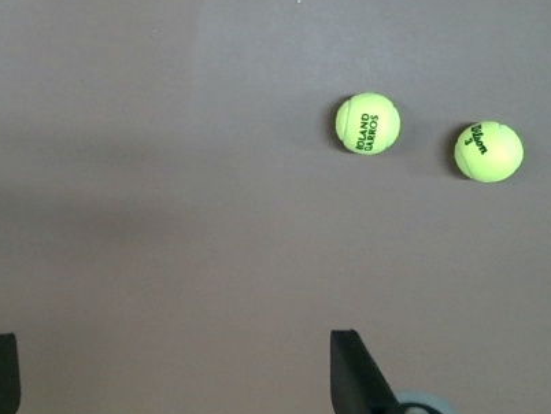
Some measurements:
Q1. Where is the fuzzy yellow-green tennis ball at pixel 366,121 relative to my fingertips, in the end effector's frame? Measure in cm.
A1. You'd move 18.1 cm to the right, 4.1 cm up and 40.7 cm forward.

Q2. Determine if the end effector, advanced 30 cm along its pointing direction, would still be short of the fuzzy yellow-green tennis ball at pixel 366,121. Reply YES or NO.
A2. YES

